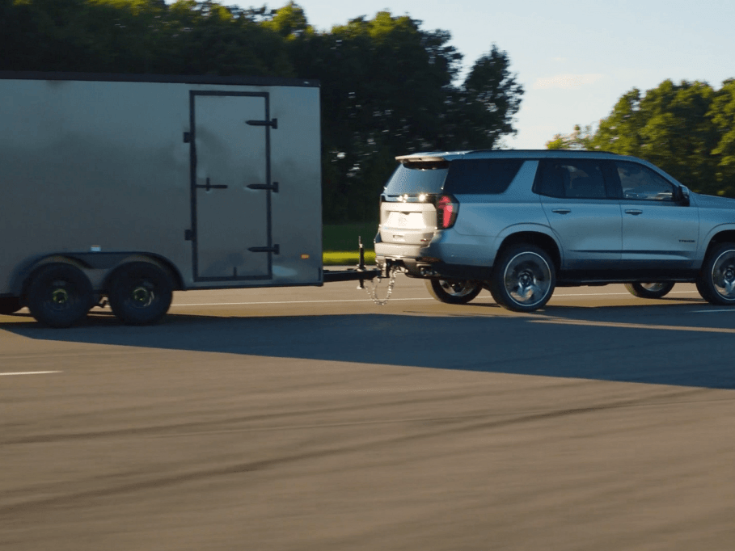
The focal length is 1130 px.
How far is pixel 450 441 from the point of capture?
672 centimetres

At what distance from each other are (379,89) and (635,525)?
57024 mm

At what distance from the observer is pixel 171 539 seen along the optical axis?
4.76 m

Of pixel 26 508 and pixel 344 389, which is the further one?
pixel 344 389

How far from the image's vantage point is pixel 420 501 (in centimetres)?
537

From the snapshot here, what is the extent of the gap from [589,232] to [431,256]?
2.22 metres

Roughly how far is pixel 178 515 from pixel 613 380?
15.8ft

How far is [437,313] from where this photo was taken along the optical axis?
1426cm

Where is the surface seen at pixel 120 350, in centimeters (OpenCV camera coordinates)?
(-234, 71, 1069)

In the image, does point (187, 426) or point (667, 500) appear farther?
point (187, 426)

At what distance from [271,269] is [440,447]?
6.94m

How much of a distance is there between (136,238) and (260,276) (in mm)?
1509

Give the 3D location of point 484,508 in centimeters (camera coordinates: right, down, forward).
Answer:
(55, 109, 525)

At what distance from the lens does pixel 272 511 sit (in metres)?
5.19

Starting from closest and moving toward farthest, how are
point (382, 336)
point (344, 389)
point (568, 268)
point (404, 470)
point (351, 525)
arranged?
point (351, 525)
point (404, 470)
point (344, 389)
point (382, 336)
point (568, 268)

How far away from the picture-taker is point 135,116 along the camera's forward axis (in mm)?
12547

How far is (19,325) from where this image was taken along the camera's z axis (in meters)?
12.8

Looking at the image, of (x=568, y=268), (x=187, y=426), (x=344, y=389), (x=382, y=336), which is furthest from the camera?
(x=568, y=268)

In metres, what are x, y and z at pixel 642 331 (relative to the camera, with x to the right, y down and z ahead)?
(3.02, 0.62, 12.33)

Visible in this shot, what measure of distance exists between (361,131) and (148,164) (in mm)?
49758

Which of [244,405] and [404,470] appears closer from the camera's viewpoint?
[404,470]

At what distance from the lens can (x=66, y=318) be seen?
486 inches

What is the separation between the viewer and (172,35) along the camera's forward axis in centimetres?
5271
